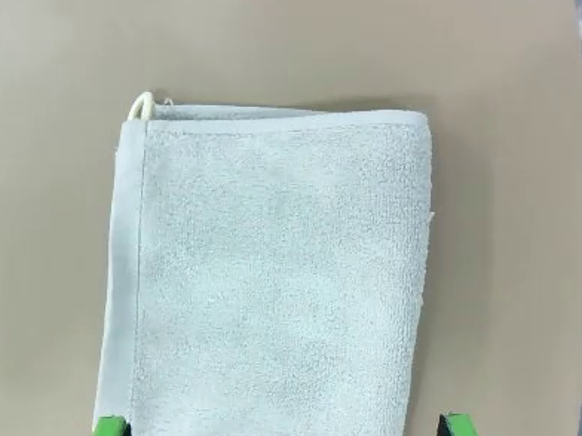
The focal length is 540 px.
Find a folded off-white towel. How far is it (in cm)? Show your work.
Pixel: (272, 307)
Endpoints: (108, 272), (422, 299)
Size in pixels = √((422 − 108)² + (299 − 272)²) = 315 px
True size ≈ 16.2 cm
Depth = focal length × true size / size in pixels = 540 × 16.2 / 315 = 27.8 cm
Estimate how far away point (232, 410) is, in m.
0.272
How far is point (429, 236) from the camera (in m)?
0.278
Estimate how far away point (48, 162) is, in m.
0.331
